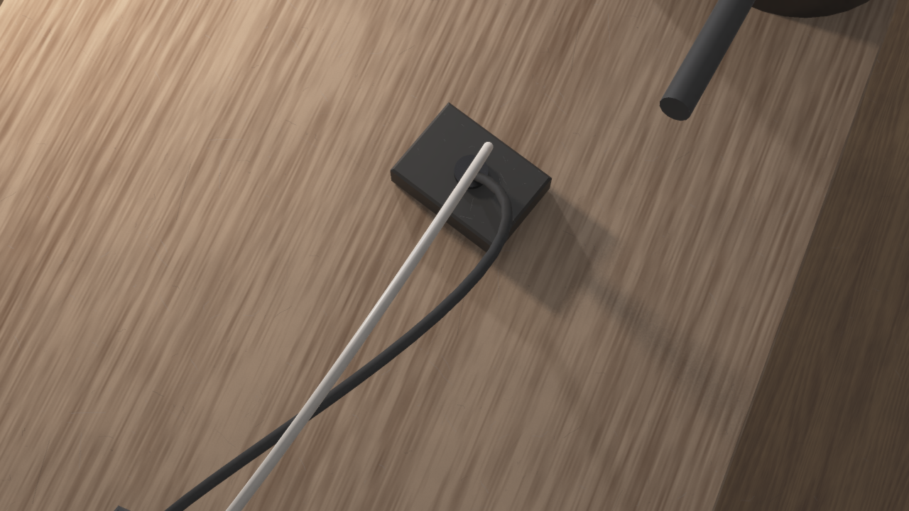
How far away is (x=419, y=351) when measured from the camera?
954mm

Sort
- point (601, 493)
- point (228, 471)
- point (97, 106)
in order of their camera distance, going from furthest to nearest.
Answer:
point (97, 106) > point (601, 493) > point (228, 471)

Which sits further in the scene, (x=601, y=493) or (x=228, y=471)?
(x=601, y=493)

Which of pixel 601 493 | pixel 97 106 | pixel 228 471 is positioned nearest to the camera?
pixel 228 471

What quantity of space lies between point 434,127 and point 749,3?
24.1 centimetres

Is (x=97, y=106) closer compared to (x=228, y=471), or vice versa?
(x=228, y=471)

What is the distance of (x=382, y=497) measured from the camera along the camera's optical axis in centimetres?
92.4

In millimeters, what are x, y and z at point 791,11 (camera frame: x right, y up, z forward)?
(260, 189, 1021)

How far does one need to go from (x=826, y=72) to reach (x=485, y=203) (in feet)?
0.95

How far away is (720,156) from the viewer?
1.00 meters

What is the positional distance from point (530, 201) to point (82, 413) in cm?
35.4

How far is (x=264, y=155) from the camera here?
1.00 m

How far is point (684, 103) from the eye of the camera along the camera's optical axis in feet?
2.80

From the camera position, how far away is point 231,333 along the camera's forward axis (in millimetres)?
957

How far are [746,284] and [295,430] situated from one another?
0.41 meters

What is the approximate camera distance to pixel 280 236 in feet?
3.21

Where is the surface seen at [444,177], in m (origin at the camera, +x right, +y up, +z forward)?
(-0.007, 0.057, 0.963)

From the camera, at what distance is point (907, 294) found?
75.31 inches

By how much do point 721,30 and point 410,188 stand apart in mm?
250

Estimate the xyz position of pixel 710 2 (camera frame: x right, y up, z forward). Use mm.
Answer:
(200, 198, 1034)

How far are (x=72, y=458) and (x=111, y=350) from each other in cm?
8.0

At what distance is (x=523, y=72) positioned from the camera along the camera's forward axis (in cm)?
101.6

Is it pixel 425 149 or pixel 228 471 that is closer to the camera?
pixel 228 471
